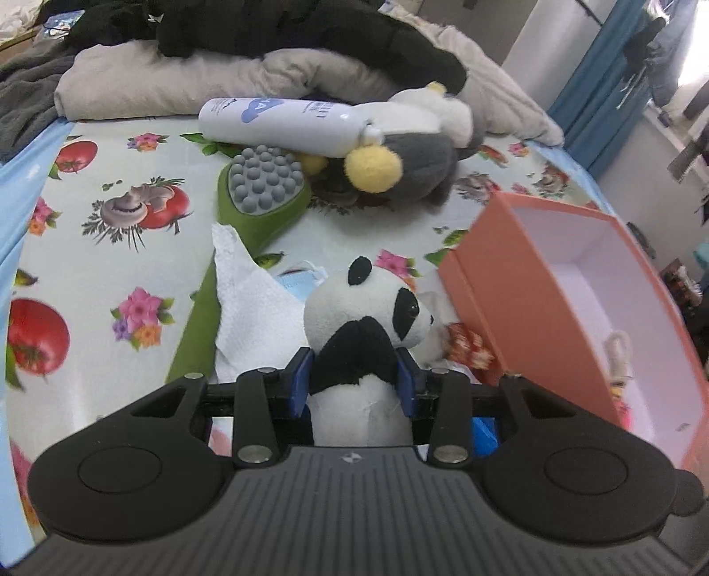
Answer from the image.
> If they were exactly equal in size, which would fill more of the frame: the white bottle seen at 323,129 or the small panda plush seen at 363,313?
The small panda plush.
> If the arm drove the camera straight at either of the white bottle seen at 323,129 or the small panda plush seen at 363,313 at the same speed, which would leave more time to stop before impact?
The white bottle.
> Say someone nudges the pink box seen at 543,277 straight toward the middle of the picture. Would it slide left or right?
Left.
